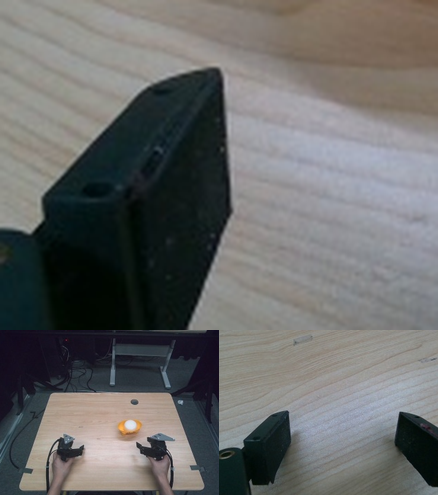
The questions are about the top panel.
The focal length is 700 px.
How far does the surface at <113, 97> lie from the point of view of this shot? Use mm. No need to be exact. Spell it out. Two hundred one millimetres.
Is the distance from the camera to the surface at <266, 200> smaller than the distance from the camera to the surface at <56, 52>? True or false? True.
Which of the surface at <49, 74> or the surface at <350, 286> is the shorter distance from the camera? The surface at <350, 286>.
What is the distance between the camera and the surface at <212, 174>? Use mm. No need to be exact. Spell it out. One hundred millimetres.
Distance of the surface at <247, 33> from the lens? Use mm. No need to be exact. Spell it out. One hundred ninety-nine millimetres.
